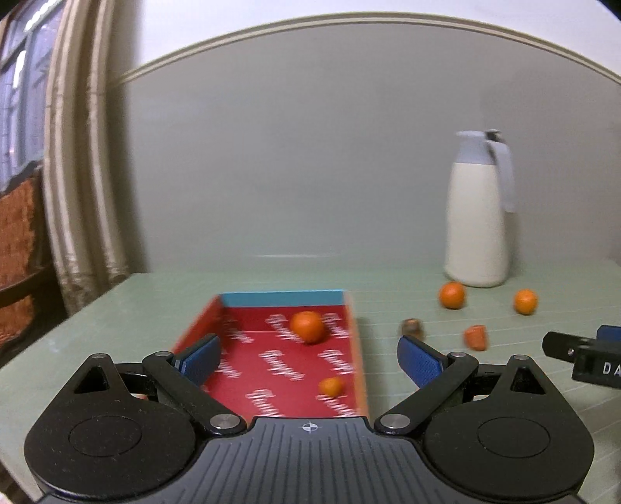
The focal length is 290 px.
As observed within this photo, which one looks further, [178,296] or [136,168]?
[136,168]

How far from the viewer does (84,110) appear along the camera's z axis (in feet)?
1.600

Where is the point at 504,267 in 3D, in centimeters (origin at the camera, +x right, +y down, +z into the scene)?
(34.1, -0.1, 42.9)

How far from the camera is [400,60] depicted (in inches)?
17.69

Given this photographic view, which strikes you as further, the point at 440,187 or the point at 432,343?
the point at 440,187

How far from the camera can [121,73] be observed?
0.538 m

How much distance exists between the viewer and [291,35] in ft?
1.519

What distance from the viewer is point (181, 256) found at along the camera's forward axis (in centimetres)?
66.9

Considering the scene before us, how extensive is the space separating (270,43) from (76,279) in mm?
718

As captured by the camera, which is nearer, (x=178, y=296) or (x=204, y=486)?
(x=204, y=486)

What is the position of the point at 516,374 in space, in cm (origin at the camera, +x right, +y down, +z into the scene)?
(7.0, 3.6, 7.5)

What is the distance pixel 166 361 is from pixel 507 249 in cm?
51.4

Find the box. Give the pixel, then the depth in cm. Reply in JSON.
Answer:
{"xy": [285, 362], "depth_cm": 31.1}

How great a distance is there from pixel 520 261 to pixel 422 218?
0.264m

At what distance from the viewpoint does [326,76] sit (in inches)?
19.20

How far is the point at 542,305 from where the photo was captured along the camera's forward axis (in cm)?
35.3

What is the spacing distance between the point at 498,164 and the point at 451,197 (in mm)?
116

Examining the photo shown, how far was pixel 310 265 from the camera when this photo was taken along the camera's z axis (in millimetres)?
618
